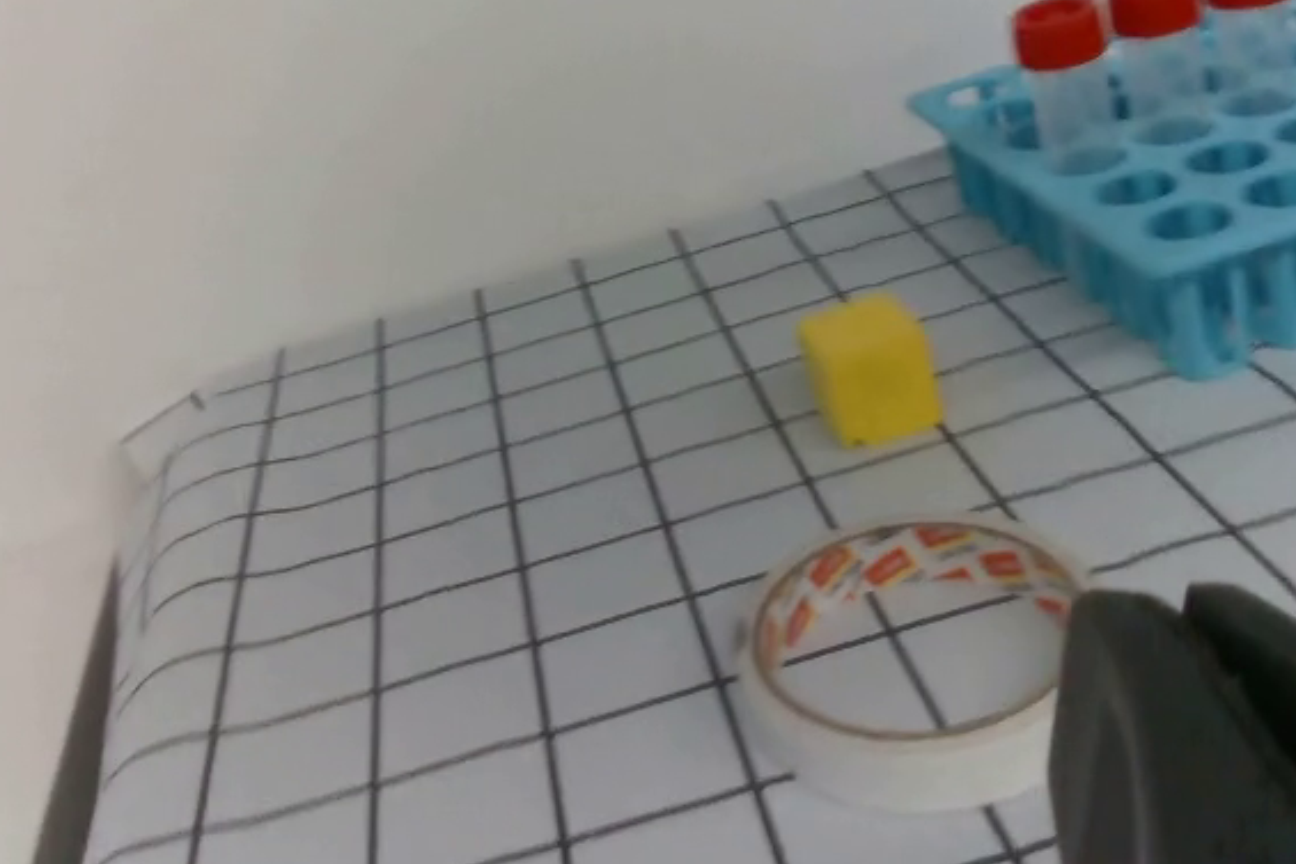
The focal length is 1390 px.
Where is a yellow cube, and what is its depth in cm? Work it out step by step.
Pixel: (868, 354)
Endpoints: (852, 301), (890, 438)
Size in pixels = sqrt((890 - 852)**2 + (438 - 301)**2) = 142 px
Real size ~ 5.0 cm
Distance from the camera = focal length * real size / size in pixels = 1390 * 5.0 / 142 = 48.9 cm
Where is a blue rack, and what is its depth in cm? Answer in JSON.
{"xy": [1219, 239], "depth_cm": 42.9}
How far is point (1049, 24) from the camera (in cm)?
47.2
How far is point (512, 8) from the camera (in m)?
0.634
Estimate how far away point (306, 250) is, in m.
0.670
